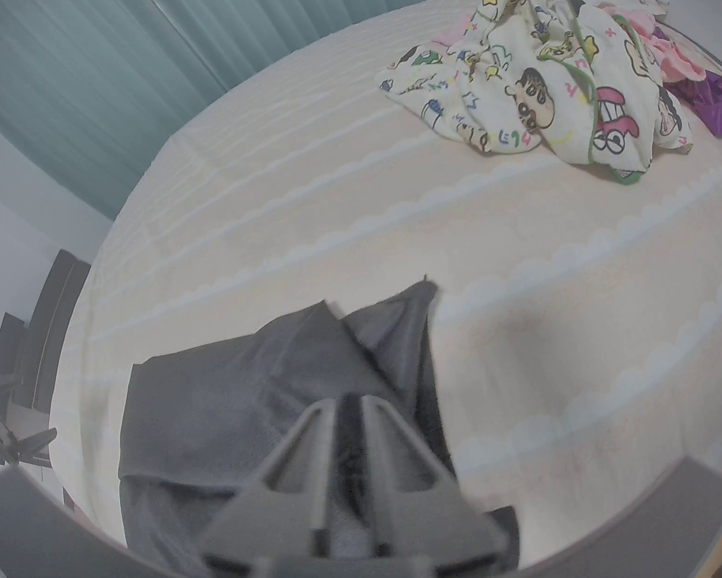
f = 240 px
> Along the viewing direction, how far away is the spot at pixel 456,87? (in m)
0.172 m
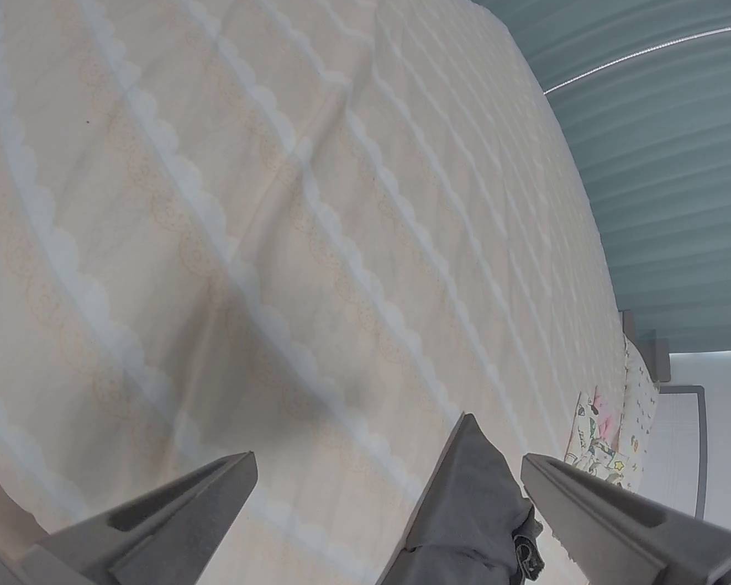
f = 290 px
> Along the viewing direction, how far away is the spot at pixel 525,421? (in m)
0.328 m
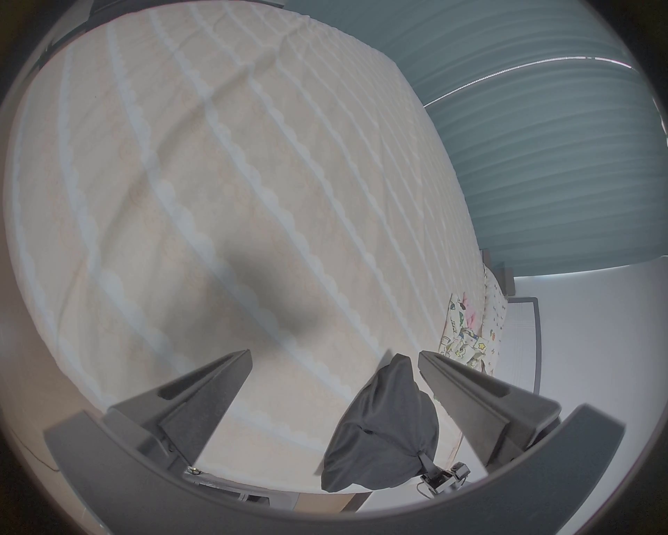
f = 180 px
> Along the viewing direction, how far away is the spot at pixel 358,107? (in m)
0.281 m
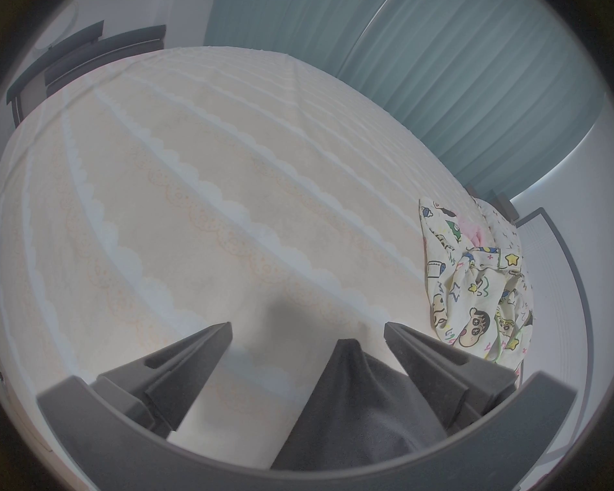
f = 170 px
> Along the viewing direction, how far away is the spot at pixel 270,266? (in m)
0.111 m
